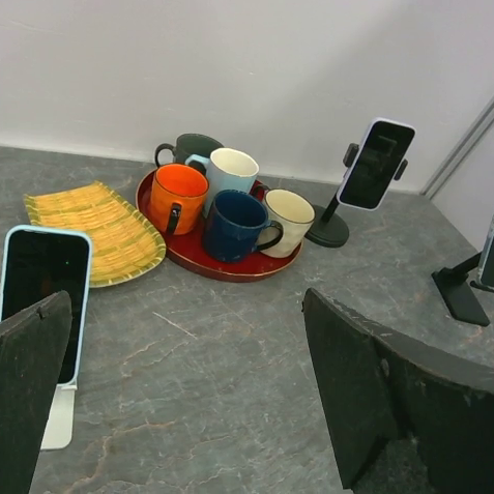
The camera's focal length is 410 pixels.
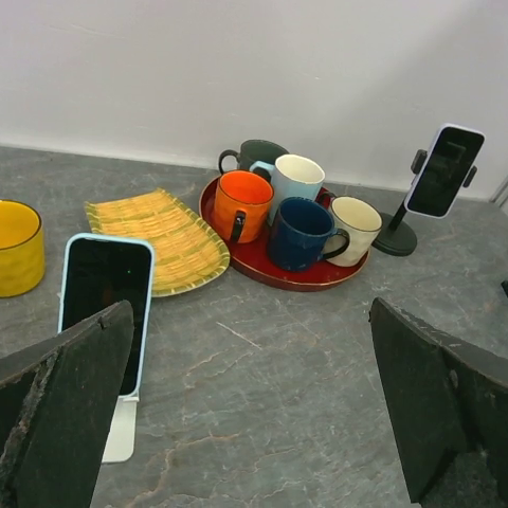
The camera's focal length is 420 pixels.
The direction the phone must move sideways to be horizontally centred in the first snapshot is left.
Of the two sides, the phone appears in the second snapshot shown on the right.
